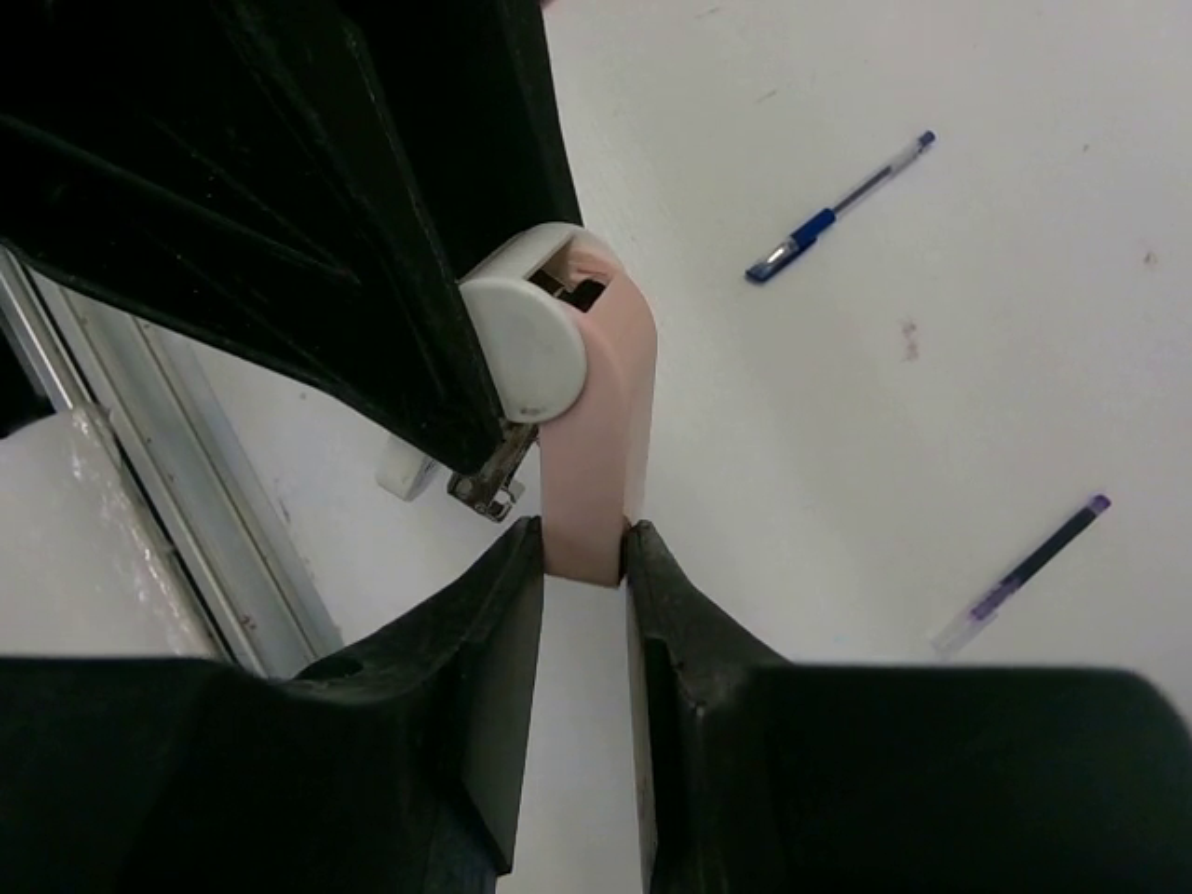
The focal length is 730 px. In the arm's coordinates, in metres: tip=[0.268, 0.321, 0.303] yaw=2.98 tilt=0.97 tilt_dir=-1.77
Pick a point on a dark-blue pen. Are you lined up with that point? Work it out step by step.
Dark-blue pen: pixel (801, 241)
Spot straight below the gripper: (583, 535)
Error right in the image ≈ 0.134 m
Error up in the image ≈ 0.170 m
Image right, in the arm's axes = (cos(yaw), sin(yaw)) = (cos(2.98), sin(2.98)) = (-0.987, 0.161)
Image up, in the arm's axes = (-sin(yaw), cos(yaw)) = (-0.161, -0.987)
Move = error right · image right + error up · image up = 0.134 · (-0.987, 0.161) + 0.170 · (-0.161, -0.987) = (-0.160, -0.146) m
New position = tip + move = (0.268, 0.321) + (-0.160, -0.146) = (0.108, 0.175) m
Distance to move = √((-0.160)² + (-0.146)²) = 0.217 m
Lined up (within 0.02 m)? 0.217 ≥ 0.02, so no
